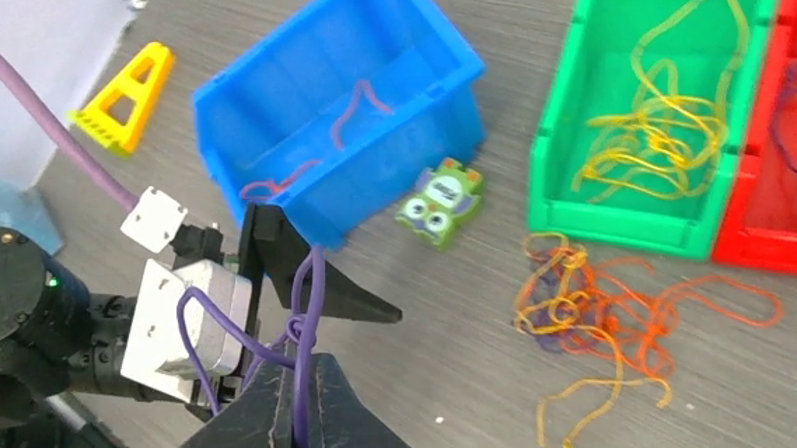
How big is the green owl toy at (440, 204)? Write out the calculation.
True size ≈ 6.5 cm
Edge pixels: (420, 235), (464, 170)
Size in the image = √((464 - 420)² + (235 - 170)²) = 78 px
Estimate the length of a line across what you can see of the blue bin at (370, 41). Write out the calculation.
True size ≈ 24.0 cm
Edge pixels: (230, 205), (456, 30)
Size in the image = √((456 - 230)² + (205 - 30)²) = 286 px
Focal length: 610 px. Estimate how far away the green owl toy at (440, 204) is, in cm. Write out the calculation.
Distance = focal length · true size / size in the image = 610 · 6.5 / 78 = 50.8 cm
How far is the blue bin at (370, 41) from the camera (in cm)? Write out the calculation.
Distance = focal length · true size / size in the image = 610 · 24.0 / 286 = 51.2 cm
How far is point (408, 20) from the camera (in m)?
0.529
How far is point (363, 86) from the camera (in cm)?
58.5
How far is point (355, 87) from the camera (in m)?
0.587
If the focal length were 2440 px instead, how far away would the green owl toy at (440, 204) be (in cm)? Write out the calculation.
Distance = focal length · true size / size in the image = 2440 · 6.5 / 78 = 203.3 cm
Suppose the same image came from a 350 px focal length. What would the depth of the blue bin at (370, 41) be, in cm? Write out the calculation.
Distance = focal length · true size / size in the image = 350 · 24.0 / 286 = 29.4 cm
